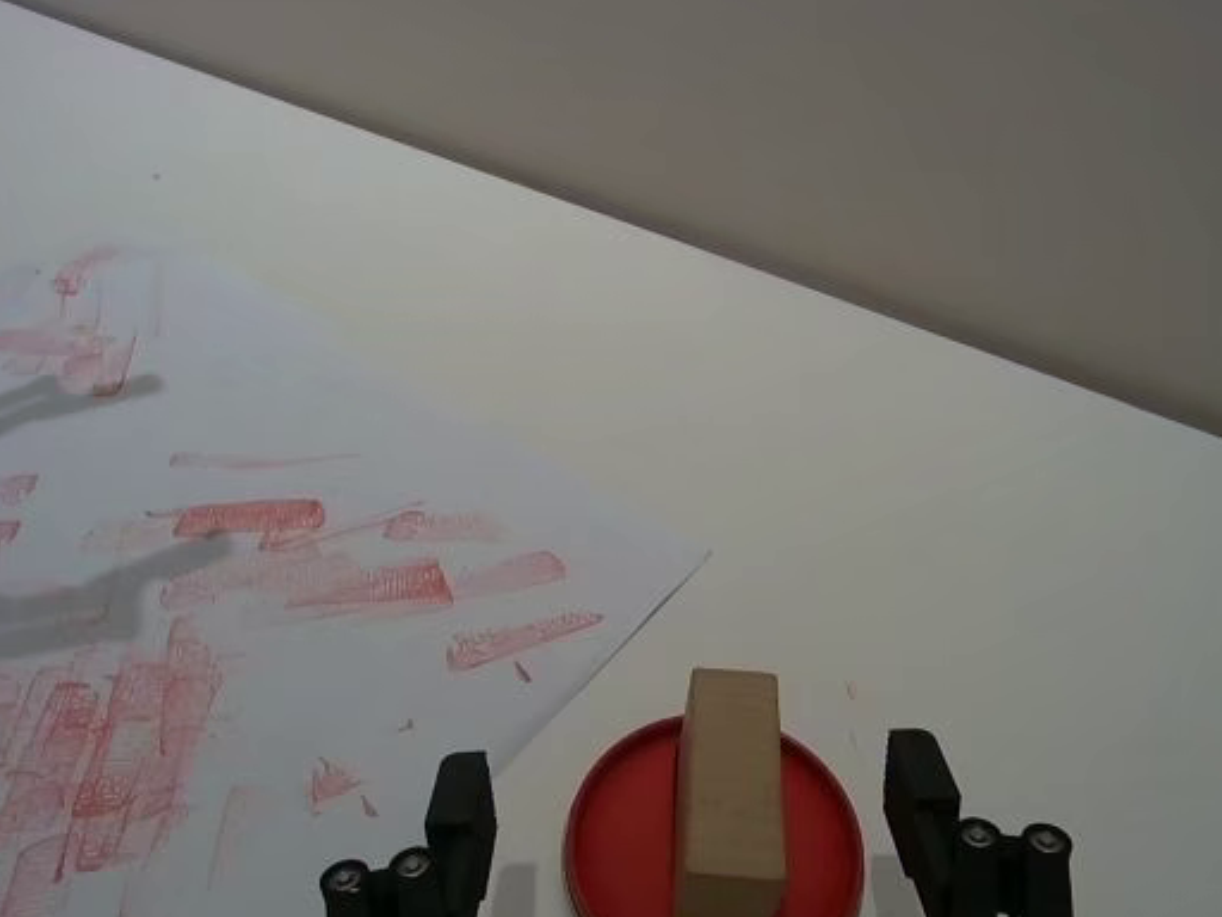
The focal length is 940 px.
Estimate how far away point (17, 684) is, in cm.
23.0
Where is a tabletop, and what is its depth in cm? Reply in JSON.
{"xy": [1144, 576], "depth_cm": 28.2}
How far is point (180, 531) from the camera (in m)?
0.27
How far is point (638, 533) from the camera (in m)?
0.28
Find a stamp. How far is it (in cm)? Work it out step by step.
Pixel: (726, 796)
Endpoints: (676, 807), (781, 807)
Apparent span = 781 - 676 = 105 px
Actual span ≈ 2.0 cm
Depth = focal length × actual span / apparent span = 940 × 2.0 / 105 = 17.9 cm
